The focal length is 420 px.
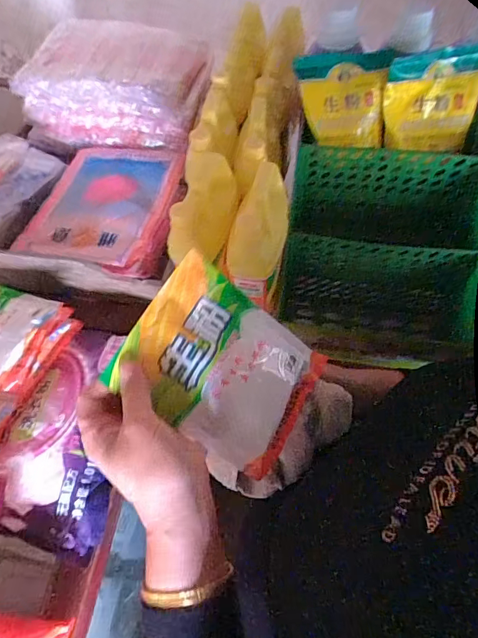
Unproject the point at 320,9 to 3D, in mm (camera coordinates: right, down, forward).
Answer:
(229, -870, 1157)

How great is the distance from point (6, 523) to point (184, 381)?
1.109 feet

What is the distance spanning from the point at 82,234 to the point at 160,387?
432mm

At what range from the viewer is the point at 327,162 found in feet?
1.810

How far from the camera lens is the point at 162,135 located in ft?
2.512

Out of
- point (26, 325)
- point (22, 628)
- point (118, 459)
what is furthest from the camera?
point (26, 325)

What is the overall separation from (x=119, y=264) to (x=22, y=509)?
0.338 m

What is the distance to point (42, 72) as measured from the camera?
0.723 m

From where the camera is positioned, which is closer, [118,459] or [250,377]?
[118,459]

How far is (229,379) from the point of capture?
1.182ft

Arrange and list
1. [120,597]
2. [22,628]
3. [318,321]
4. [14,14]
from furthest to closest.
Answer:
[14,14]
[120,597]
[318,321]
[22,628]

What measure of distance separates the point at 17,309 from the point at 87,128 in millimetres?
408

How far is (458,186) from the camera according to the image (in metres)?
0.529

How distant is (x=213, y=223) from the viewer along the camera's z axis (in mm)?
527

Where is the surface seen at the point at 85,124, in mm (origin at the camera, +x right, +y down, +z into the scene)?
(-288, -366, 792)

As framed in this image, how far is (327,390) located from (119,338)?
12.37 inches

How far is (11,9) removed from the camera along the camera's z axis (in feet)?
4.578

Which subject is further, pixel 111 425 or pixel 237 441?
pixel 237 441

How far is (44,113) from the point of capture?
2.602 ft

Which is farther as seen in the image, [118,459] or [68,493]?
[68,493]

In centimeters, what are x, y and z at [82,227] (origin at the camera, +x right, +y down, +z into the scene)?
(-25.3, -14.9, 68.4)

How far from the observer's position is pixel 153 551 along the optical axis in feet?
0.923

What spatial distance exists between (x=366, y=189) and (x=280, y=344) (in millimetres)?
302
